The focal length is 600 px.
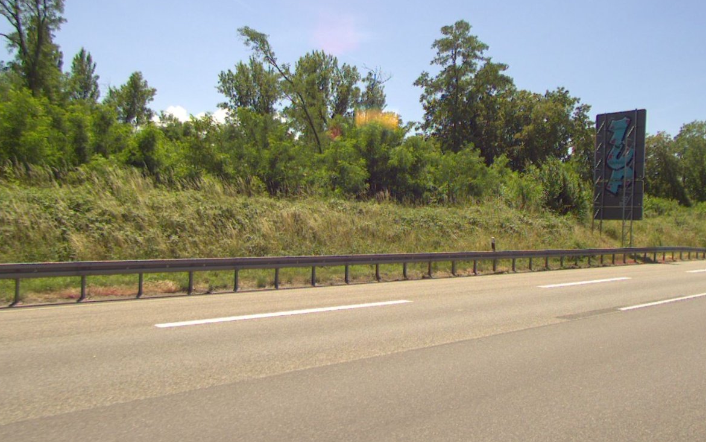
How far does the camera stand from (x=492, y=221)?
29589mm

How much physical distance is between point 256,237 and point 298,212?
2606mm

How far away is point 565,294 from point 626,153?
1021 inches

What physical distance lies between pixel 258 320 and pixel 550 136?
61905mm

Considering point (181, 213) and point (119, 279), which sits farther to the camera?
point (181, 213)

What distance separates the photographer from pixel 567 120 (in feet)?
219

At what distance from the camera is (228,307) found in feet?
38.5

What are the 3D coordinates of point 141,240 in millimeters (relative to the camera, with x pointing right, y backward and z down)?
(-5712, -15917, 510)

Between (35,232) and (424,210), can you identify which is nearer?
(35,232)

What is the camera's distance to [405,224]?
24.5 metres

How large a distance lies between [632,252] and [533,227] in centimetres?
796

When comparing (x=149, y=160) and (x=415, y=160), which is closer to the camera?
(x=149, y=160)

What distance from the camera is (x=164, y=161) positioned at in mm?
27032

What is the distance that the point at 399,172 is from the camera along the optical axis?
31798mm

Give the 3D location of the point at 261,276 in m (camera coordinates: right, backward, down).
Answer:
(-2.56, -16.54, 1.49)

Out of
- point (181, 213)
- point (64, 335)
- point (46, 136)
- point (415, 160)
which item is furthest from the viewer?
point (415, 160)

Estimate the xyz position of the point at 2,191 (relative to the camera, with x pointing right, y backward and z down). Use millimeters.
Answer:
(-9445, -15776, -761)

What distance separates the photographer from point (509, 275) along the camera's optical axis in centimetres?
2083

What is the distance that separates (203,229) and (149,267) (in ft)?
13.3

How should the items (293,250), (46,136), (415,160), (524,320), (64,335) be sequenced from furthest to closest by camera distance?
(415,160)
(46,136)
(293,250)
(524,320)
(64,335)

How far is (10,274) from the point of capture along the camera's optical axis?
39.3ft

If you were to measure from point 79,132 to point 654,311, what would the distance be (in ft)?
70.0

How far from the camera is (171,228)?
683 inches
